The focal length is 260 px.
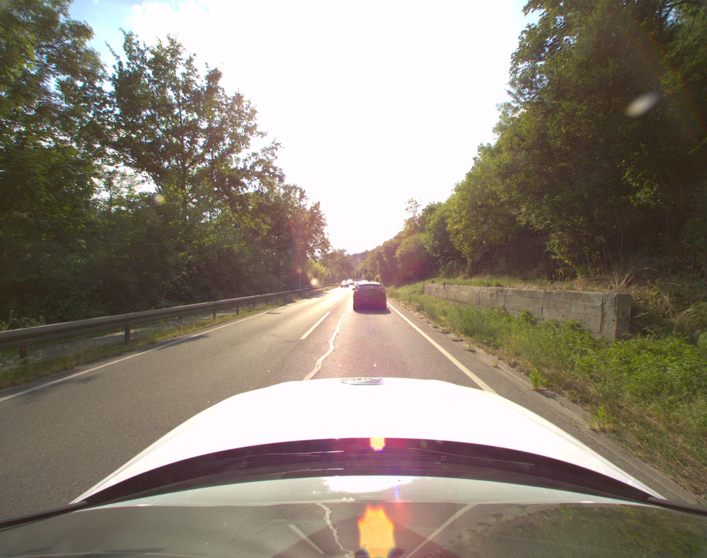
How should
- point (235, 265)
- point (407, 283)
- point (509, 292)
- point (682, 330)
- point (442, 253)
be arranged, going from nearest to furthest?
1. point (682, 330)
2. point (509, 292)
3. point (235, 265)
4. point (442, 253)
5. point (407, 283)

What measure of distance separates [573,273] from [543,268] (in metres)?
2.07

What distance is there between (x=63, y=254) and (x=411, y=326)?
11104 mm

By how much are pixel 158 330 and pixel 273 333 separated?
3.89 metres

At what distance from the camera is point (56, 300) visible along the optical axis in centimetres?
828

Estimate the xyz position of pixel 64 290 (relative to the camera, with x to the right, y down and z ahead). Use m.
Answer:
(-10.10, 0.45, 9.08)

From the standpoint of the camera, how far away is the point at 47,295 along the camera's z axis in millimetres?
7993

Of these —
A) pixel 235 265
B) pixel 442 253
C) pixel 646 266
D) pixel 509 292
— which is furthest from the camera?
pixel 442 253

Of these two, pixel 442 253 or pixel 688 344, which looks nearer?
pixel 688 344

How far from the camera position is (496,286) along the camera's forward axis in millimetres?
9933

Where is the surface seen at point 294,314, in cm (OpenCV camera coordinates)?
(-295, 170, 1222)

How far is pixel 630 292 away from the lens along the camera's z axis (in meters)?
4.92

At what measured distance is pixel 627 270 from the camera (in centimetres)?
626

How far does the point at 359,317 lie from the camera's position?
10685 millimetres

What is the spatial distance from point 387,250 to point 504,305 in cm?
3468

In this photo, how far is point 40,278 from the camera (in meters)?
7.40

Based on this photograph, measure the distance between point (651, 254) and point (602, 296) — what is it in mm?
1869

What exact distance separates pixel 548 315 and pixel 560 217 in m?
3.10

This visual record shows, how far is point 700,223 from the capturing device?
501 centimetres

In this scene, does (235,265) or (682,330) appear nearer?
(682,330)

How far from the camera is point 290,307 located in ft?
51.7

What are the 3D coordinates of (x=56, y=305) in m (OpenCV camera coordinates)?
(-9.50, 0.88, 8.33)

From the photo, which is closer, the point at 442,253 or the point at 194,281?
the point at 194,281
